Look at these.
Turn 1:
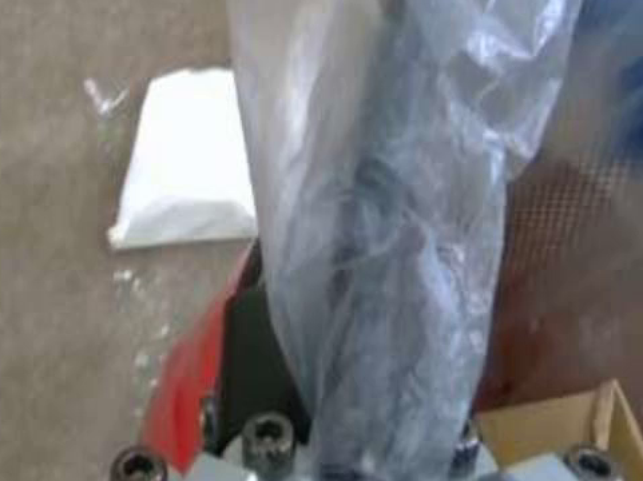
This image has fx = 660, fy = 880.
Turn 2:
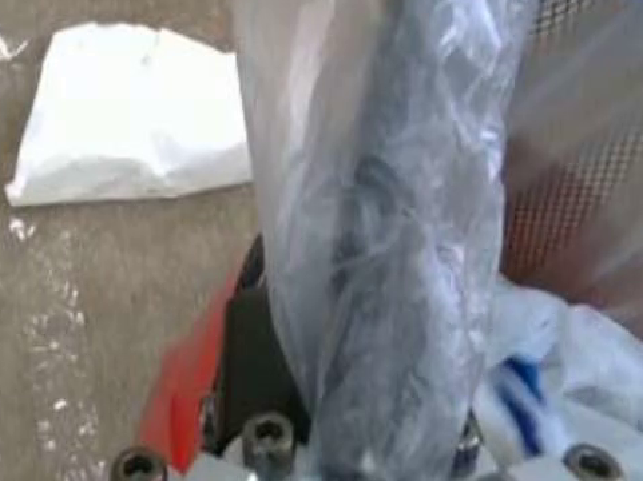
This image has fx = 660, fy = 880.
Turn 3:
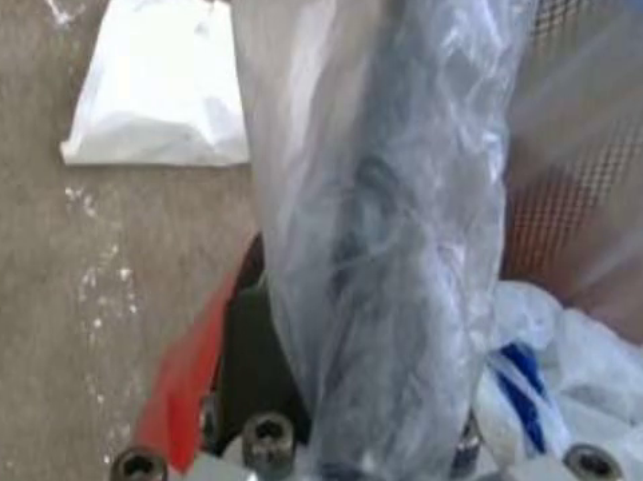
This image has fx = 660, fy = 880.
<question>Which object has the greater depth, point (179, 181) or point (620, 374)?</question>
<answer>Point (179, 181).</answer>
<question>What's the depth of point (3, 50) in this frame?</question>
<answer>Approximately 506 mm.</answer>
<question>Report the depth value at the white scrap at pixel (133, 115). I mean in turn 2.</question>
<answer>Approximately 499 mm.</answer>
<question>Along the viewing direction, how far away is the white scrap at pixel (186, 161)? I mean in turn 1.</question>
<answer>Approximately 508 mm.</answer>
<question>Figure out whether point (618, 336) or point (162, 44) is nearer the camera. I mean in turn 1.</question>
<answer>Point (618, 336).</answer>
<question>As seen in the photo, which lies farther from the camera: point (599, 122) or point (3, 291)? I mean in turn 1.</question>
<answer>Point (3, 291).</answer>
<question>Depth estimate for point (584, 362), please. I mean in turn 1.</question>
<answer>Approximately 249 mm.</answer>
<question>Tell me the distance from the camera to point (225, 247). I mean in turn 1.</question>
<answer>Approximately 543 mm.</answer>
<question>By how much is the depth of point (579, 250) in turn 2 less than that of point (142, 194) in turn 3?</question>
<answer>284 mm.</answer>
